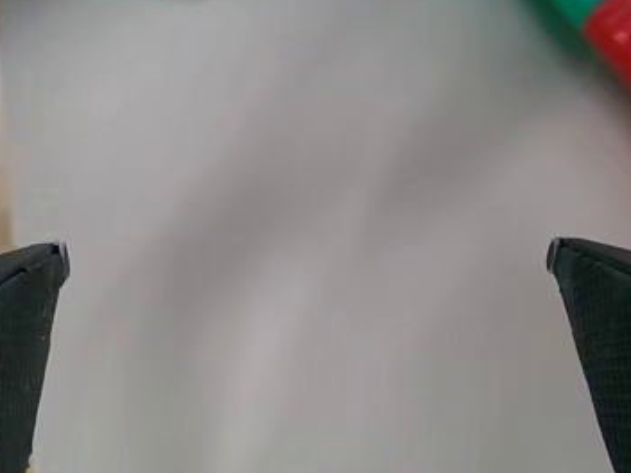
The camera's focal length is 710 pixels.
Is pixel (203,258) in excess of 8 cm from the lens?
Yes

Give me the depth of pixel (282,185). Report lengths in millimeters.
199 mm

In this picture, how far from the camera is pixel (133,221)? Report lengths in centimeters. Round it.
19 cm

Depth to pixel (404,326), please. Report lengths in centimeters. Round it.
17 cm

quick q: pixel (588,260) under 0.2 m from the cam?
Yes

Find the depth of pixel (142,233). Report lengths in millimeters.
188 mm

